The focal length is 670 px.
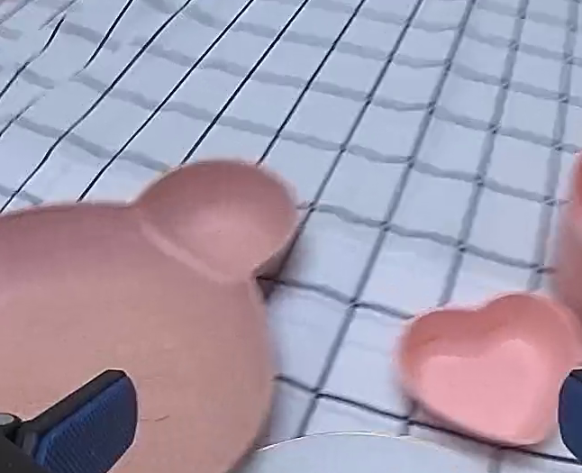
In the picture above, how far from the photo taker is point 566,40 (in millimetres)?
435

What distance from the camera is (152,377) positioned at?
0.272m

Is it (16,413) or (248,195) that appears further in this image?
(248,195)

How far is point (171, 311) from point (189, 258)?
26 millimetres

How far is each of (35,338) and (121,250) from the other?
5.6 centimetres

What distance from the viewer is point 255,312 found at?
26.5 centimetres

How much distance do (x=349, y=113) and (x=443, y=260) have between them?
0.116 meters

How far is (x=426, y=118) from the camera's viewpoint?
0.380 m

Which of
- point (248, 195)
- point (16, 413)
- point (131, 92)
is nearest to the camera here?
point (16, 413)

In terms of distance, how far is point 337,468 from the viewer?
0.237 metres

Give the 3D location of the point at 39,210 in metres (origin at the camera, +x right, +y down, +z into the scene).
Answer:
(-0.118, -0.012, 0.301)

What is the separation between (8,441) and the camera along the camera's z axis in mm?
89

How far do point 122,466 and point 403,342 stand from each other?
0.121 metres

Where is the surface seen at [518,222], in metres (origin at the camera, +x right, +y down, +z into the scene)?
(0.114, -0.006, 0.326)

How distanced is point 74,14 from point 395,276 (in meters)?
0.313

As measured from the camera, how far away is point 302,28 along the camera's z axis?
1.470 feet

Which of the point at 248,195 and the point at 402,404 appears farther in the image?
the point at 248,195

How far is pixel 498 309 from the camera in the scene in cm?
27.4

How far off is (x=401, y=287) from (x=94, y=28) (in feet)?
0.951

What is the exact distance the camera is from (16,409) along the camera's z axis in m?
0.262

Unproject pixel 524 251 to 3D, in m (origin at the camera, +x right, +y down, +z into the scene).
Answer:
(0.113, 0.008, 0.314)

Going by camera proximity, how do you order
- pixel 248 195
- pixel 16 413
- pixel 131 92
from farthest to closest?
pixel 131 92 → pixel 248 195 → pixel 16 413
